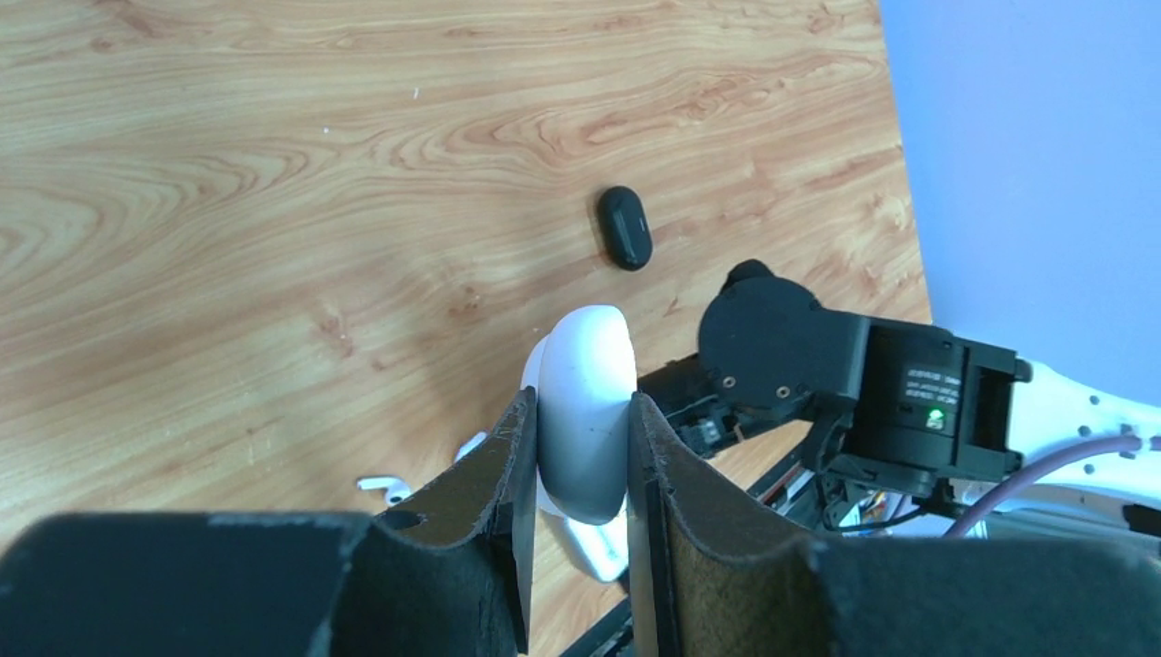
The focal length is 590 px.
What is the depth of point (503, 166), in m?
0.415
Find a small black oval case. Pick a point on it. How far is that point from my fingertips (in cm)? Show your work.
Where the fingertips would meet: pixel (585, 403), depth ≈ 14.9 cm
Small black oval case: pixel (618, 205), depth ≈ 45.3 cm
Forward = object depth - fingertip depth = 45.3 - 14.9 = 30.4 cm
Right of the fingertips ≈ 2.2 cm
Down from the fingertips ≈ -11.5 cm
Straight-line distance = √(forward² + right² + down²) = √(30.4² + 2.2² + (-11.5)²) = 32.6 cm
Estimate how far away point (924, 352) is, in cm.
28.3
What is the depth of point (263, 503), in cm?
32.1
